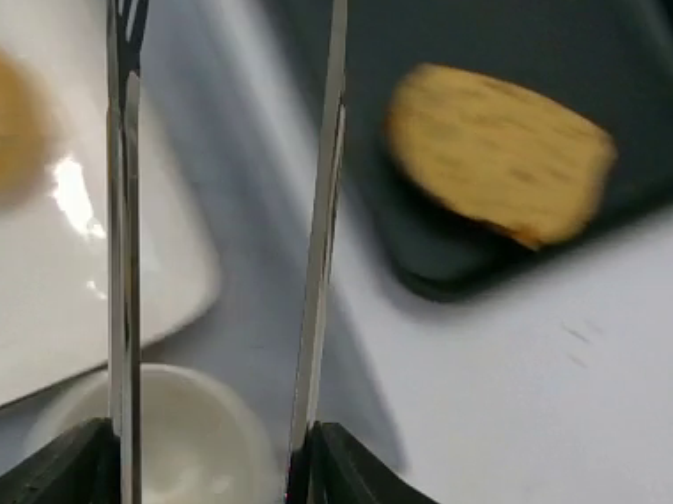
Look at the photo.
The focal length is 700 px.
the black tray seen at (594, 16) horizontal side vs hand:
right
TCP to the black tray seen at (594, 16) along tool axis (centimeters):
31.6
